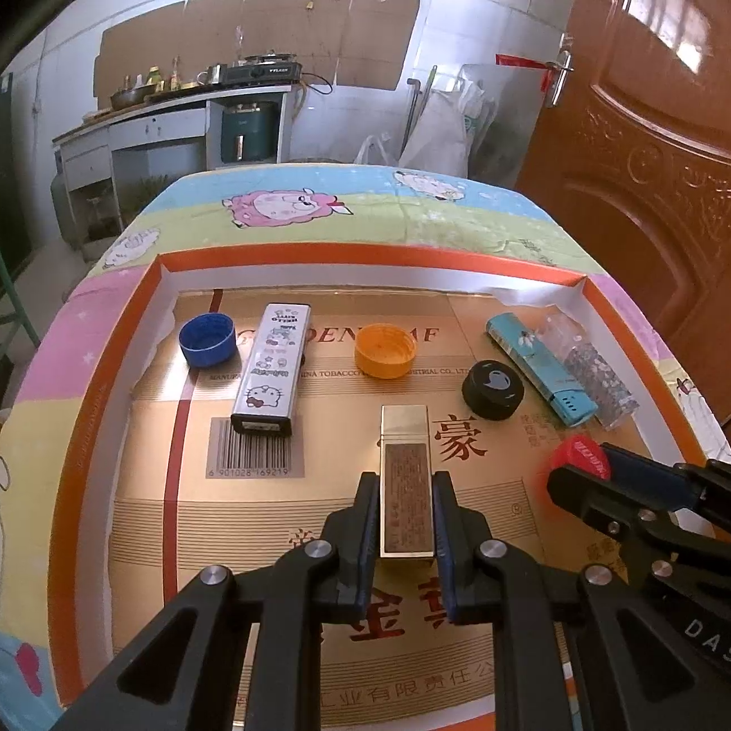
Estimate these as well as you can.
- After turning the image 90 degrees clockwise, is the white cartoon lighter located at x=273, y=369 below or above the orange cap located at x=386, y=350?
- above
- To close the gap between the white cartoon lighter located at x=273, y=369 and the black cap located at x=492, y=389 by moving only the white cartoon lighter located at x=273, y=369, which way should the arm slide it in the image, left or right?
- right
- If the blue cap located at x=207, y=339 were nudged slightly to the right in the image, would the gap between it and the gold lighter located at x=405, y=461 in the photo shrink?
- yes
